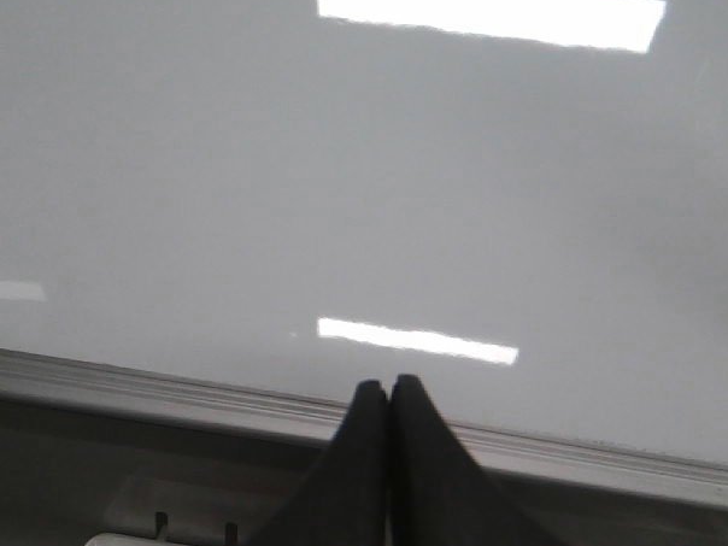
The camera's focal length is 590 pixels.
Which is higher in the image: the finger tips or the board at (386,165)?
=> the board at (386,165)
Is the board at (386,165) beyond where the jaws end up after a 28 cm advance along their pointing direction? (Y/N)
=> N
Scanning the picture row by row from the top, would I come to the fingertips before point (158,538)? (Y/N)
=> Y
